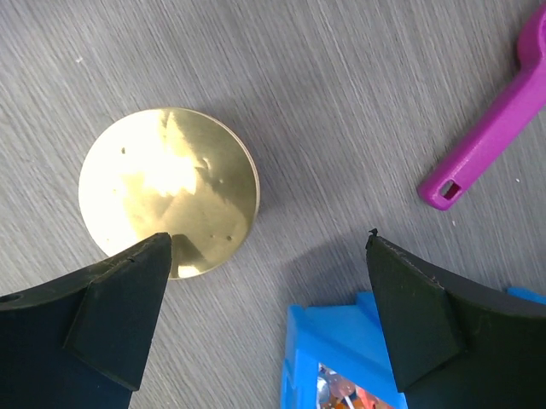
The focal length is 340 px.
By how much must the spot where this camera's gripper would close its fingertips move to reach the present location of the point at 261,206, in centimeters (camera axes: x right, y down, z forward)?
(-0.6, -1.6, 8.7)

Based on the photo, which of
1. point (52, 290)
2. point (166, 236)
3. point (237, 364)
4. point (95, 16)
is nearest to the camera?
point (52, 290)

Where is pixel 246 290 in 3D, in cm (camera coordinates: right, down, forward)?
(-2.0, 6.4, 24.5)

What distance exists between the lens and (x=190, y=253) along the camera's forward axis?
0.165 meters

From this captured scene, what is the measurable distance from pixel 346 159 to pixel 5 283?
0.245 metres

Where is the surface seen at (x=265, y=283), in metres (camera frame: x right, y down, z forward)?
(-0.006, 0.058, 0.246)

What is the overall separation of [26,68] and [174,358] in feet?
0.703

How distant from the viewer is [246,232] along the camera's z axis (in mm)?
169

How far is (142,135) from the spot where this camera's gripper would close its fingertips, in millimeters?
76

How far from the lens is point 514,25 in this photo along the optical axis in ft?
0.805

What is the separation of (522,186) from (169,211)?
27.5 centimetres

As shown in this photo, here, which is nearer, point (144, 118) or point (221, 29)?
point (144, 118)

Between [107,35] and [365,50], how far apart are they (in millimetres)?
168

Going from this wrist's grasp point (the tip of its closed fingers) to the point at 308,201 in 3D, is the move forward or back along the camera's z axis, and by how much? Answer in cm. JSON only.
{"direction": "forward", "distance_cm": 9.2}

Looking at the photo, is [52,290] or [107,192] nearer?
[52,290]

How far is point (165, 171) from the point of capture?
6.17 inches

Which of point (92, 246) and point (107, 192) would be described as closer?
point (107, 192)

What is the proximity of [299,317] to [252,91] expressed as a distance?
0.151 m

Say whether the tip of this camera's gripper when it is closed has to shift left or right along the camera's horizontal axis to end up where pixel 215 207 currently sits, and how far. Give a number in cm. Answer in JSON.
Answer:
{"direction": "left", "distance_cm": 2.6}

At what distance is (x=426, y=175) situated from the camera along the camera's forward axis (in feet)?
0.831

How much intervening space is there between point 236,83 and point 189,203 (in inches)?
3.96

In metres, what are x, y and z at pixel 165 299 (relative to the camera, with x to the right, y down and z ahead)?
(-0.077, 0.068, 0.236)

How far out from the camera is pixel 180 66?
0.699ft

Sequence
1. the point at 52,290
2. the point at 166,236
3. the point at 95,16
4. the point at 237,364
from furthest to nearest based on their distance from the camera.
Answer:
the point at 237,364 → the point at 95,16 → the point at 166,236 → the point at 52,290

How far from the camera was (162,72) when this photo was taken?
8.34 inches

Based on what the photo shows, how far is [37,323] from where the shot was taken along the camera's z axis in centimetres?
6.6

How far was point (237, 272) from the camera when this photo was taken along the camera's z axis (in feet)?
0.792
